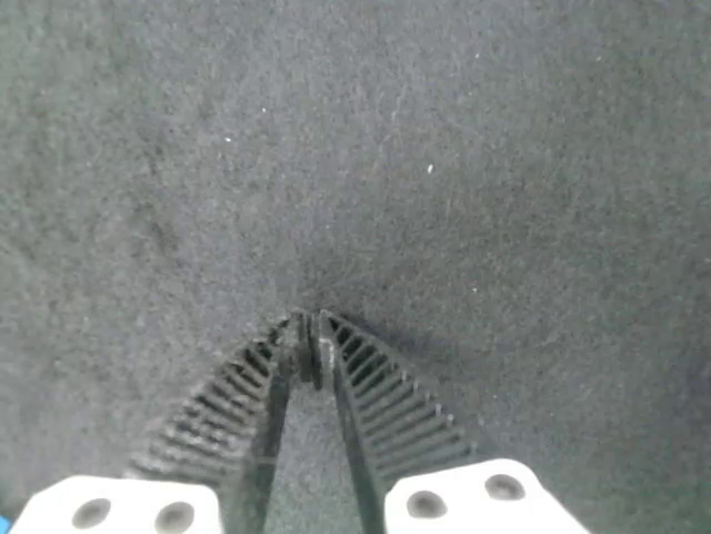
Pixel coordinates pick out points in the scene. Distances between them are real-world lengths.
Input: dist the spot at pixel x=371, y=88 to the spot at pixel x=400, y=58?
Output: 0.009 meters
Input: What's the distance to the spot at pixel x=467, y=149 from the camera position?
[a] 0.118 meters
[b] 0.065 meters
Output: [a] 0.118 meters
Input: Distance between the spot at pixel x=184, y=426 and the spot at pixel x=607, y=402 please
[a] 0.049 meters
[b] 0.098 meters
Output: [b] 0.098 meters
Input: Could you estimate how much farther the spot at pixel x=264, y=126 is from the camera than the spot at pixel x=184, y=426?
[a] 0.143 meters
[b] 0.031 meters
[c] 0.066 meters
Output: [b] 0.031 meters
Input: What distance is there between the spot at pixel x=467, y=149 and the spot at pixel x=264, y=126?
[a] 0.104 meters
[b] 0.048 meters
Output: [b] 0.048 meters
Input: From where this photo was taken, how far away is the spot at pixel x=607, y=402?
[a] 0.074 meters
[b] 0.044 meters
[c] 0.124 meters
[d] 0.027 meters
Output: [c] 0.124 meters
